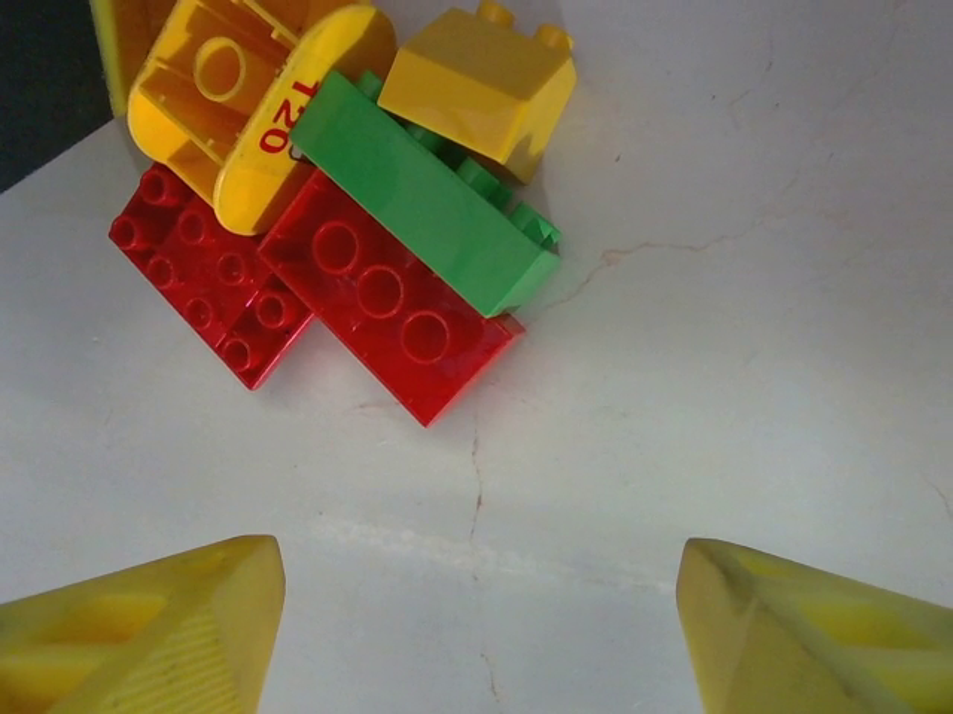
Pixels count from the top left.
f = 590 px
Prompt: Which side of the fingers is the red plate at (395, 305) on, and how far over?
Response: Best guess: 0.021 m to the left.

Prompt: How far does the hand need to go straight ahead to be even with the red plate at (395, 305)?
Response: 0.065 m from the fingertips.

